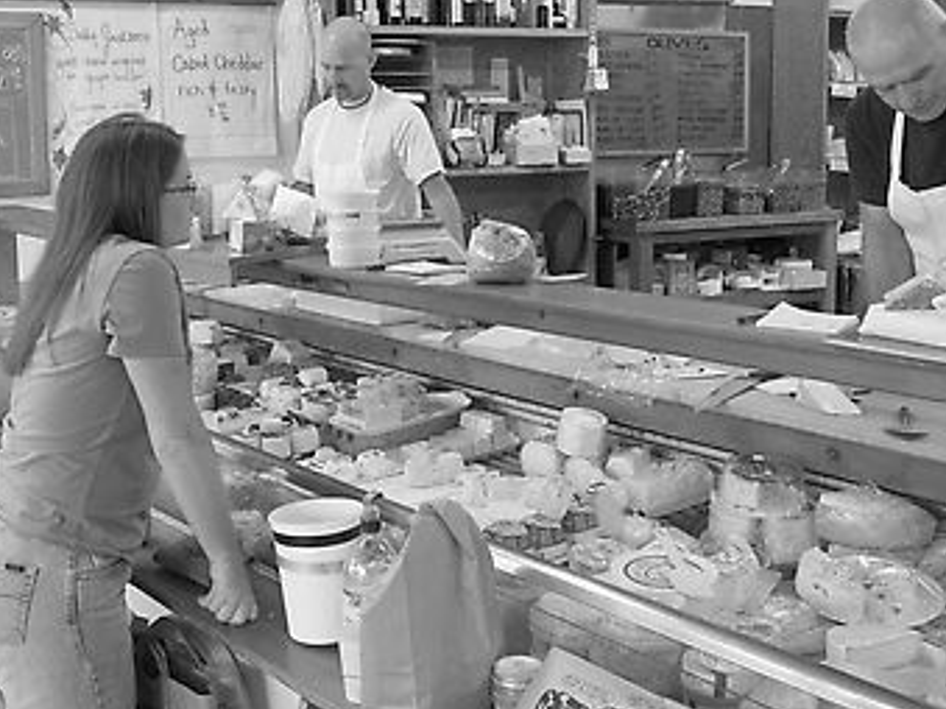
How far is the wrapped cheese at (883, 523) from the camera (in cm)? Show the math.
Endpoints: (814, 513), (937, 526)
Real span ≈ 19.4 cm
Span in the image = √((937 − 814)² + (526 − 513)²) = 124 px
Focal length ≈ 1300 px
Depth = focal length × real span / span in the image = 1300 × 19.4 / 124 = 203.4 cm
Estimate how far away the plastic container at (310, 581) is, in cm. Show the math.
Endpoints: (326, 497), (298, 643)
Real span ≈ 22.1 cm
Span in the image = √((326 − 298)² + (643 − 497)²) = 149 px
Depth = focal length × real span / span in the image = 1300 × 22.1 / 149 = 192.8 cm
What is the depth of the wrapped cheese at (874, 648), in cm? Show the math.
Endpoints: (825, 645), (922, 645)
Real span ≈ 13.0 cm
Span in the image = 922 − 825 = 97 px
Depth = focal length × real span / span in the image = 1300 × 13.0 / 97 = 174.2 cm
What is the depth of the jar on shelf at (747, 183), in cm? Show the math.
Endpoints: (745, 158), (745, 215)
Real span ≈ 25.9 cm
Span in the image = 215 − 158 = 57 px
Depth = focal length × real span / span in the image = 1300 × 25.9 / 57 = 590.7 cm
